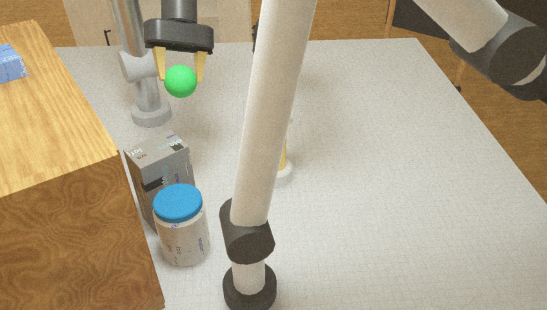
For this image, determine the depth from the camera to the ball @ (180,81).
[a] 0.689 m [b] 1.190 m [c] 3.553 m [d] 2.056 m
a
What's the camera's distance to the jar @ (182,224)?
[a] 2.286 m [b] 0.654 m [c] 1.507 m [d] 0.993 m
b
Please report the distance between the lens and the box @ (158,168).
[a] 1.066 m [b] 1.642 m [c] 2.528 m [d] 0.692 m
d
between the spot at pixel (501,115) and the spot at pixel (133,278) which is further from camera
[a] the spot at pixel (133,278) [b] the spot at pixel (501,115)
b
